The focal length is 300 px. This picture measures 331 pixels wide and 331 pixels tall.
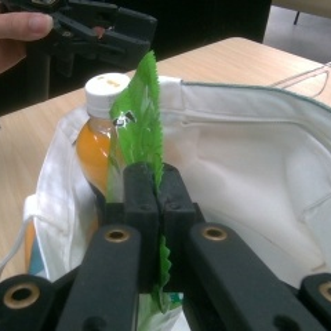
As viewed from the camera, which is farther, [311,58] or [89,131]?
[311,58]

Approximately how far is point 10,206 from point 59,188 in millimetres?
143

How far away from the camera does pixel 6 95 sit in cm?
107.4

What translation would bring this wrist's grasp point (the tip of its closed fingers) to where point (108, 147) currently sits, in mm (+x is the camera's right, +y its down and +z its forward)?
(-28, -18, 72)

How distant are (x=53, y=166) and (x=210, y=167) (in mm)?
173

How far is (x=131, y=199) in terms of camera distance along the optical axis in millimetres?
83

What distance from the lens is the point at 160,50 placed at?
4.807 feet

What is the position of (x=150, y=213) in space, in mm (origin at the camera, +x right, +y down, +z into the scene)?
(-4, 12, 77)

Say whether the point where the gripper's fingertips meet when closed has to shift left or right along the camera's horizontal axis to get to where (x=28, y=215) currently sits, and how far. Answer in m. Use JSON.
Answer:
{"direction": "left", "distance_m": 0.080}

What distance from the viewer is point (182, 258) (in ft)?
0.26

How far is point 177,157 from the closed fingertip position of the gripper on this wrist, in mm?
223

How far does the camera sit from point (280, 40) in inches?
86.32

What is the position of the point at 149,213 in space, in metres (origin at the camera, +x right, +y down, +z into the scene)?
(-0.004, 0.012, 0.077)

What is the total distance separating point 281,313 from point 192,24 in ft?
5.20

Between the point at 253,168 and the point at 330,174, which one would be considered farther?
the point at 253,168

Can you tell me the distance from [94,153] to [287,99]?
0.13 metres

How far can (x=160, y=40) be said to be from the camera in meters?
1.43

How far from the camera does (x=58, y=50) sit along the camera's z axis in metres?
0.25

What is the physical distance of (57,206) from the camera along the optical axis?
20.3 centimetres

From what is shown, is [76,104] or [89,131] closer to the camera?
[89,131]

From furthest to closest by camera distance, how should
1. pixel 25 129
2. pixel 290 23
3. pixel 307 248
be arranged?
pixel 290 23 → pixel 25 129 → pixel 307 248

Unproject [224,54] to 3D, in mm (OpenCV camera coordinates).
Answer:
(111, -217, 607)

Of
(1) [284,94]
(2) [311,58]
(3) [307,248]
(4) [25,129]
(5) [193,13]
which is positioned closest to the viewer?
(1) [284,94]

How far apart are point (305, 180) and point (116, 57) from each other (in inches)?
7.19

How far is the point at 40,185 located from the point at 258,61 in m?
0.49

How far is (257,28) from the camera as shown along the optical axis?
136.1 centimetres

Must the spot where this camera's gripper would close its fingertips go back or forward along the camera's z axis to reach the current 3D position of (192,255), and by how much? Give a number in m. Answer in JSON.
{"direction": "back", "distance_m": 0.041}
